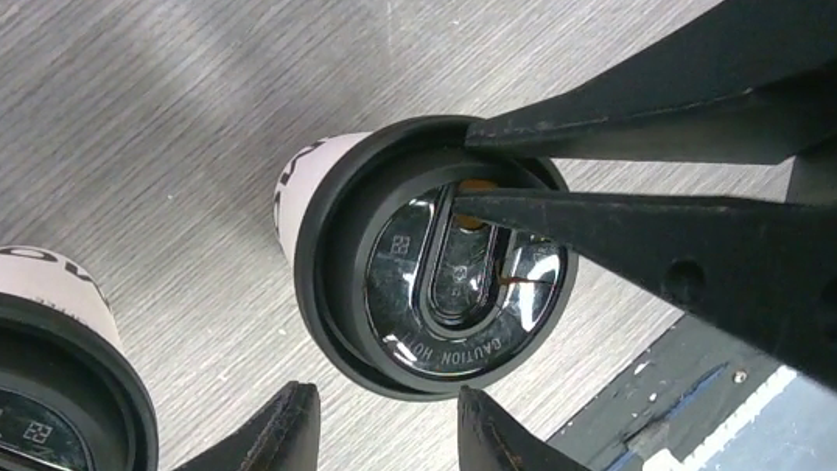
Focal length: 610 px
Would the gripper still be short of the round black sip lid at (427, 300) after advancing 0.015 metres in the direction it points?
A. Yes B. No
A. Yes

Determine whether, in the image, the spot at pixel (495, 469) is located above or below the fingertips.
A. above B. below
B. below

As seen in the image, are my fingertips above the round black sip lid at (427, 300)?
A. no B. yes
A. no

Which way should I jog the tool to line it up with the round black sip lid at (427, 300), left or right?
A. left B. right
B. right

